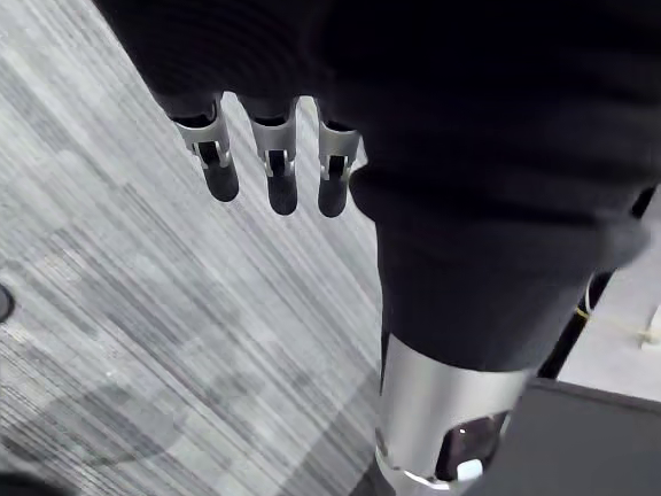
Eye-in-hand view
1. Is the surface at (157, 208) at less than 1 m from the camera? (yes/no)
yes
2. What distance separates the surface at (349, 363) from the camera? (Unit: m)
0.696 m
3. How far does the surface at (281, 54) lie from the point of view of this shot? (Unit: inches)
2.4 in
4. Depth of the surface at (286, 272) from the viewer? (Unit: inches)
25.5 in
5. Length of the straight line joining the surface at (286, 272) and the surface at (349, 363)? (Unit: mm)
229 mm
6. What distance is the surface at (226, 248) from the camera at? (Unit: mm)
605 mm
